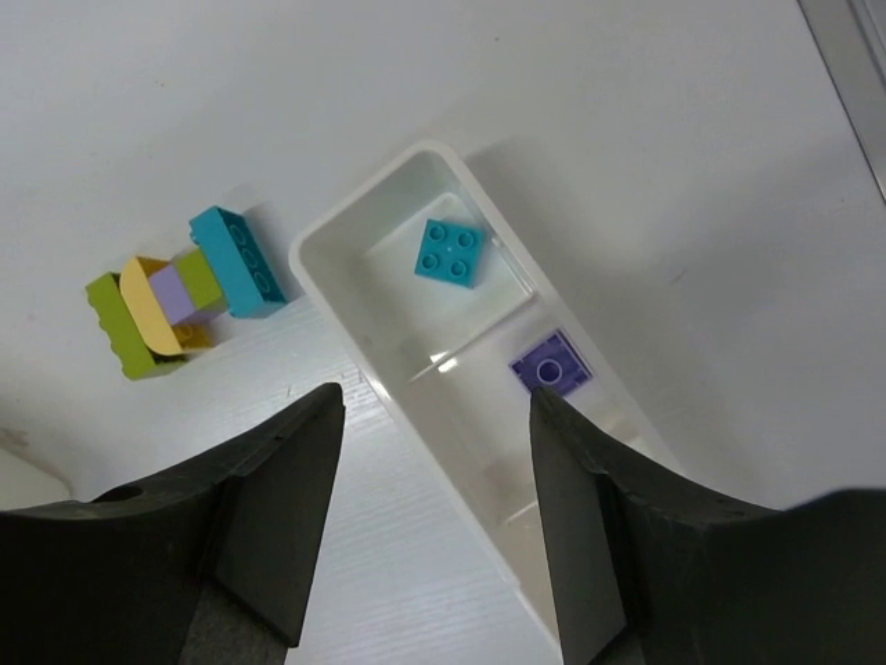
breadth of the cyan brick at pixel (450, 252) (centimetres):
3.3
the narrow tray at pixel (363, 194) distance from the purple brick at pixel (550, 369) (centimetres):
13.0
